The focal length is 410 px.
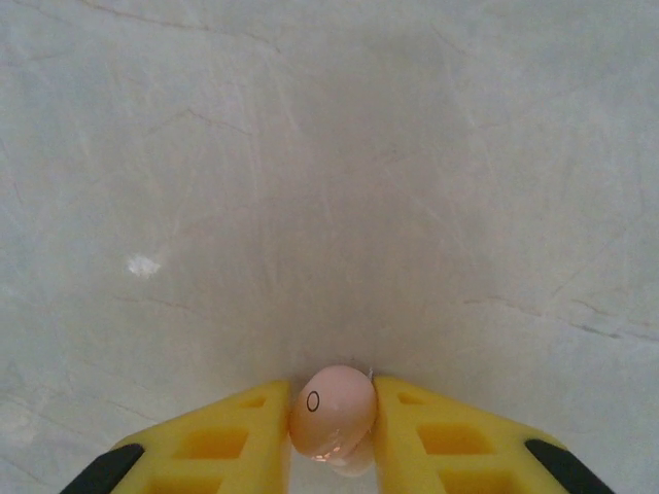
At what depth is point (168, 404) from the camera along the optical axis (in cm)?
10.0

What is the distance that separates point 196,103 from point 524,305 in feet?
0.245

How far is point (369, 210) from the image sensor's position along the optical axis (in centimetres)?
7.8

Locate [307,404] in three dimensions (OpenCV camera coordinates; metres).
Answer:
(-0.004, 0.032, 0.081)

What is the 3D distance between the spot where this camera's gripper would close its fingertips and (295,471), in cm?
2.6

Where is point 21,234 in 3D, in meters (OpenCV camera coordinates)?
(-0.066, -0.003, 0.087)

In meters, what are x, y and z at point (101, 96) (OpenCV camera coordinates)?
(-0.042, -0.029, 0.075)

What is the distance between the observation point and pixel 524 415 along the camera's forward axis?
0.295ft

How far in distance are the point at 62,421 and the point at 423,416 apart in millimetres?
95

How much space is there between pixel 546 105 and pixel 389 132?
27 millimetres

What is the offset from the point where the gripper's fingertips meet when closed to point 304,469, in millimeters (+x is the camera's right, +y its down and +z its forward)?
(-7, 21, 10)

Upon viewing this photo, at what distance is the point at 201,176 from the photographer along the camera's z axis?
79 millimetres

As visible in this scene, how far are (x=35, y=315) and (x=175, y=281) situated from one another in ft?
0.124

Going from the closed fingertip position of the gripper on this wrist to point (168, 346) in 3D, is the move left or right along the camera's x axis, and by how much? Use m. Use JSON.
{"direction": "left", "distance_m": 0.038}

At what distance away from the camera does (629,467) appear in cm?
9.2

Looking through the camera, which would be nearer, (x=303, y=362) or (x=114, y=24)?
(x=114, y=24)

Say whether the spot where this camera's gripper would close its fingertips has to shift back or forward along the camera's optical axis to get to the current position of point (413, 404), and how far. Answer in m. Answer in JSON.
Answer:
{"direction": "back", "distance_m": 0.017}

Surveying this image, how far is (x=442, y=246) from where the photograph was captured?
0.258 feet

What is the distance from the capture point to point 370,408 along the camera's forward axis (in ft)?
0.266

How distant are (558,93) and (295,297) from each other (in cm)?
6.1

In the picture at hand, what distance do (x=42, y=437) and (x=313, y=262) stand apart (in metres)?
0.092

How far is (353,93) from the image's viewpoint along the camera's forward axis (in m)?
0.071

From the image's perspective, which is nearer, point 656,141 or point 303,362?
point 656,141

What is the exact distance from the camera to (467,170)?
0.073 metres
